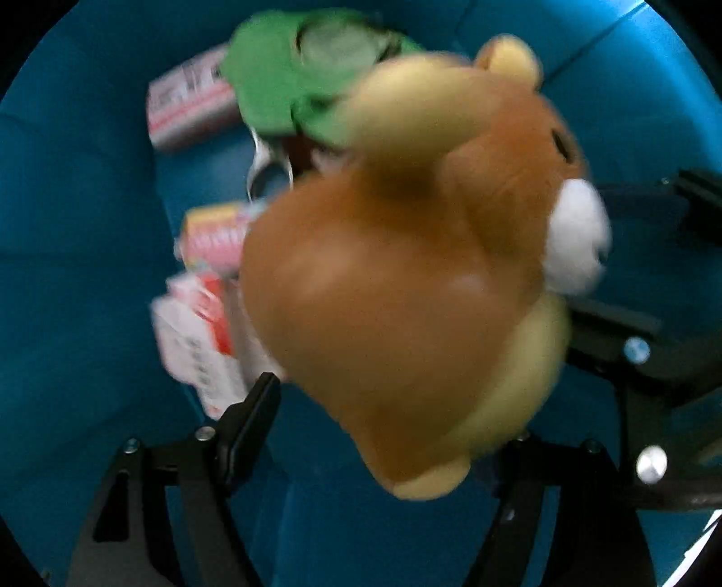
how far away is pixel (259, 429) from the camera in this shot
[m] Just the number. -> 0.092
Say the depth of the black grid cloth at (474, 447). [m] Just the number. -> can't see any black grid cloth
